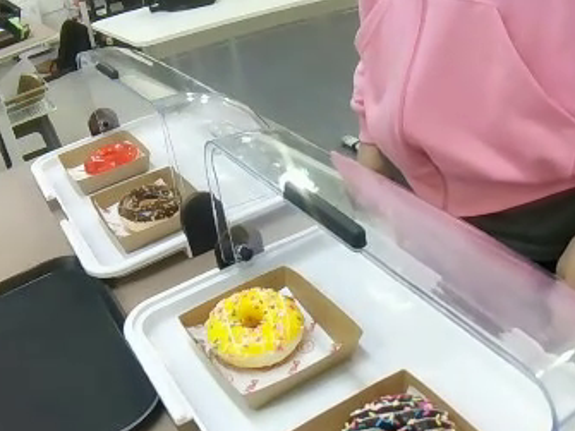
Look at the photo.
[request] What's the camera's distance to pixel (95,222)?
[reply] 899 mm
[request] What's the camera's distance to pixel (122,260)?
[reply] 801 mm
[request] What's the camera's distance to pixel (278,273)?
[reply] 652 mm
[request] What's the camera's distance to pixel (42,409)?
[reply] 600 mm
[request] What's the camera's distance to pixel (304,368)?
[reply] 529 mm
